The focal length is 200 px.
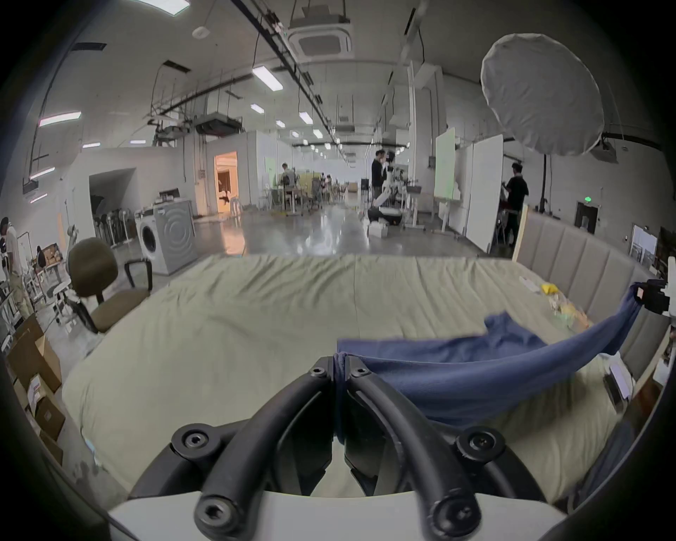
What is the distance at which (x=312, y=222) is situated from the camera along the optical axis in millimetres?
4376

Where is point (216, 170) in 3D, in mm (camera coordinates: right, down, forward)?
(-4446, -3671, 5845)

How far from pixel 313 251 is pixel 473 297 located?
7.306ft

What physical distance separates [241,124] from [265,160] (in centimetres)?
170.3

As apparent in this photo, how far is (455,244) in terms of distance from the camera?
2.968 meters

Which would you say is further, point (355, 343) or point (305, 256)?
point (305, 256)

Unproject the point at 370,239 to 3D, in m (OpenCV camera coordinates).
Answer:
(0.505, -0.496, 3.092)

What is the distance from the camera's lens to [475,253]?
258.2 centimetres

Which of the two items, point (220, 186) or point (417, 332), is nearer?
point (417, 332)

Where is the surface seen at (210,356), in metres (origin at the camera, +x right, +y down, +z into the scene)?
(-0.318, 0.213, 0.404)

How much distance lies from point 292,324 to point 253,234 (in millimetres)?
3599

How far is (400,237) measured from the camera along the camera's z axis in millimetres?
3235

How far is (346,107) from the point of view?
19.163 feet

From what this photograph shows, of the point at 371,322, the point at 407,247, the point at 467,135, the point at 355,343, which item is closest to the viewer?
the point at 355,343

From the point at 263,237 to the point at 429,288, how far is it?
3.258 m

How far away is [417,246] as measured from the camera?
2.831 meters

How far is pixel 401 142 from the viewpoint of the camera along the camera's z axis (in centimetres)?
611.1

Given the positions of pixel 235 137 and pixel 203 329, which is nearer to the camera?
pixel 203 329

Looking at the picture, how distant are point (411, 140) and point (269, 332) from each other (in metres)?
6.416

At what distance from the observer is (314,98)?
544.3 cm

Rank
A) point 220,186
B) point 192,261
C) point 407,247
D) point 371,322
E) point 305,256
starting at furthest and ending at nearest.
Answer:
point 220,186
point 407,247
point 192,261
point 305,256
point 371,322

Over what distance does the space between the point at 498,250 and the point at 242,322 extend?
13.148ft

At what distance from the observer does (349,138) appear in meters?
6.504
